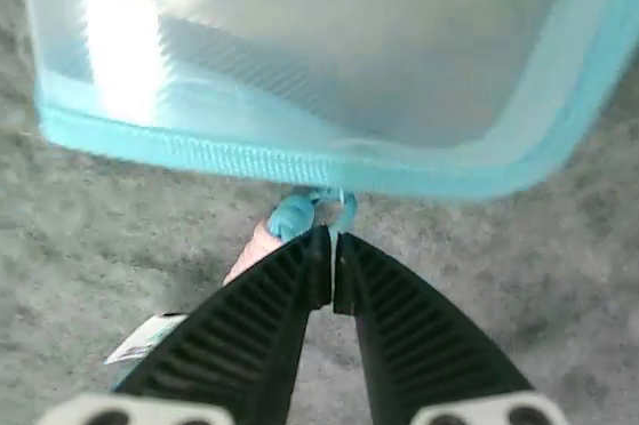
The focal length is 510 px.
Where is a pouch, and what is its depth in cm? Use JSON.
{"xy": [375, 83], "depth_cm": 13.8}
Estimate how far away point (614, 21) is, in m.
0.128
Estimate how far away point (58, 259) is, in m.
0.179
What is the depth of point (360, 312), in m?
0.108
